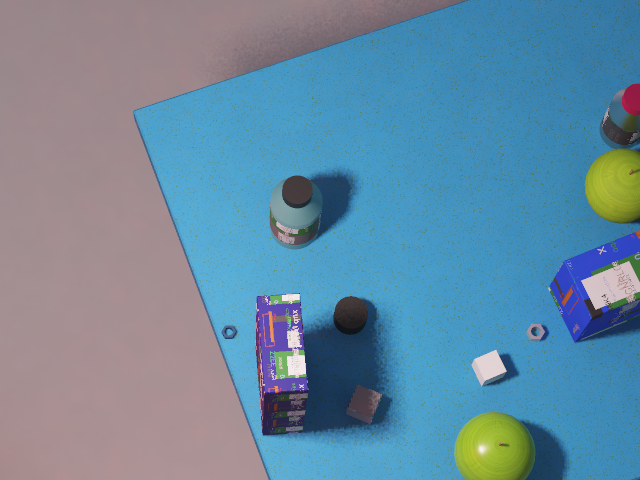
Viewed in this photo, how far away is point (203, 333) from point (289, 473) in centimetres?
94.4

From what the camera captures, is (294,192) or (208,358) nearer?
(294,192)

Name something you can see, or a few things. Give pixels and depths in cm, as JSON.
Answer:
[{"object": "cap", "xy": [350, 315], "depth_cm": 173.8}, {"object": "box", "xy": [281, 363], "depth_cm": 155.4}]

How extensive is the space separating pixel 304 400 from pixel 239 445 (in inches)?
39.99

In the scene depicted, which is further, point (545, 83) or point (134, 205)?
point (134, 205)

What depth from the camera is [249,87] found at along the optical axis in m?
1.839

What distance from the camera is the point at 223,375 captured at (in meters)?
2.617

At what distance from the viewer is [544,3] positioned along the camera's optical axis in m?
1.884

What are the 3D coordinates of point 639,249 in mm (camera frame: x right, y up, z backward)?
(316, -9, -1697)

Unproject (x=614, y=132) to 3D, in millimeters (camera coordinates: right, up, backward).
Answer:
(309, 113, -1800)

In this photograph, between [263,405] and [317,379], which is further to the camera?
[317,379]

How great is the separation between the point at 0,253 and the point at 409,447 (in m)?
1.124

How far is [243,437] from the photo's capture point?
258.8 cm

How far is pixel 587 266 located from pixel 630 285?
0.150ft

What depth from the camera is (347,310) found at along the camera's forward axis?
1739 millimetres

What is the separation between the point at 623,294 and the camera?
1.682 metres

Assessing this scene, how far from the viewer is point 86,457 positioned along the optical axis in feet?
8.426

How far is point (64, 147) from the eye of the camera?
8.935 ft
